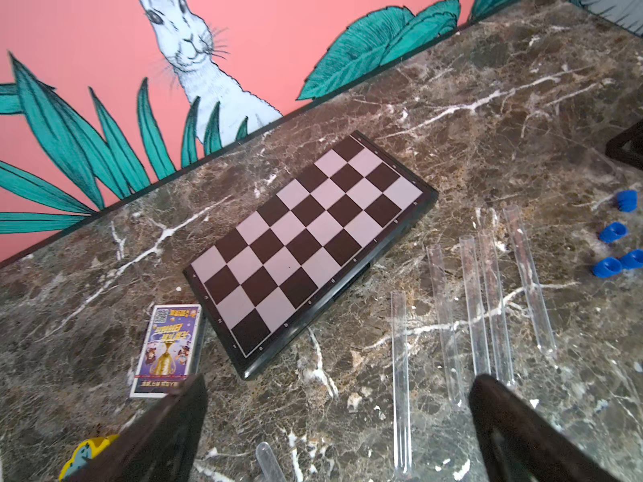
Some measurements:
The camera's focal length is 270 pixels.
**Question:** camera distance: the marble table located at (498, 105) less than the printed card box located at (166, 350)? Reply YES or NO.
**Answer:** NO

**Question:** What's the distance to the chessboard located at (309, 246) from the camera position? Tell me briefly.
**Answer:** It's roughly 12.2 inches from the lens.

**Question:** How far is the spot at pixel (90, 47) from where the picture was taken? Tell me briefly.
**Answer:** The depth is 12.2 inches.

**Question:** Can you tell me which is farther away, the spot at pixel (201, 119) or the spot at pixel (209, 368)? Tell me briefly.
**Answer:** The spot at pixel (201, 119), by depth.

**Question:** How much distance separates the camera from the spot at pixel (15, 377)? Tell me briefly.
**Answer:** The spot at pixel (15, 377) sits about 13.5 inches away.

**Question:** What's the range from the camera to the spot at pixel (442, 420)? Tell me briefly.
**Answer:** 9.7 inches.

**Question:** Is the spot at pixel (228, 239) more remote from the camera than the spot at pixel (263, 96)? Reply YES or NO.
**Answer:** NO

